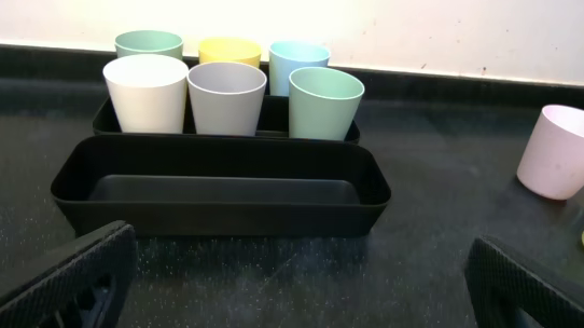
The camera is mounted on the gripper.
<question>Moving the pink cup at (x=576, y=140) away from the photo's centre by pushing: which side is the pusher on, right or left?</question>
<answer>Left.</answer>
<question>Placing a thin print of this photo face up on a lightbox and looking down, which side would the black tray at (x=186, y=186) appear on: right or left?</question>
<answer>Left.</answer>
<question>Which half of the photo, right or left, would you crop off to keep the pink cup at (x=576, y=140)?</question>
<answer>Left.</answer>
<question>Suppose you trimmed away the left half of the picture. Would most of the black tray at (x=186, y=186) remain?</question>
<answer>No.</answer>
